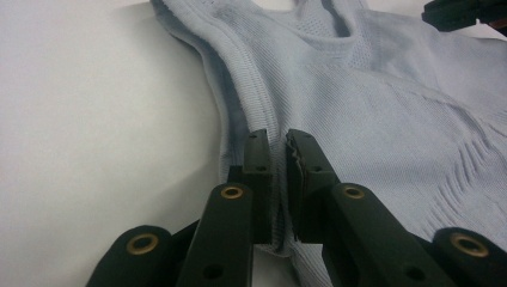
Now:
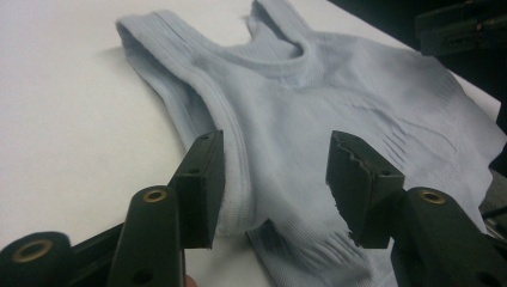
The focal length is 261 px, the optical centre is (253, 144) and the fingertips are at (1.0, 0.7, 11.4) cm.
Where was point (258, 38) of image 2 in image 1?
[304, 7]
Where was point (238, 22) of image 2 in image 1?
out of view
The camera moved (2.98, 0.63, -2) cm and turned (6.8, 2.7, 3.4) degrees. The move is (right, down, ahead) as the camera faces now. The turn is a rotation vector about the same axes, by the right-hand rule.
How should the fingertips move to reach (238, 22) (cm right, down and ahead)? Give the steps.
Same point in image 1: out of view, so can't triangulate
Estimated depth ≈ 31.9 cm
Right of the camera = (x - centre x) · depth / focal length = (238 - 253) · 31.9 / 261 = -1.8 cm
Down from the camera = (y - centre y) · depth / focal length = (22 - 144) · 31.9 / 261 = -14.9 cm
From the fingertips = (right, down, depth) - fingertips = (-1.8, -14.9, 31.9) - (1.0, 0.7, 11.4) = (-2.8, -15.6, 20.5) cm
Is that point where the fingertips would close? no
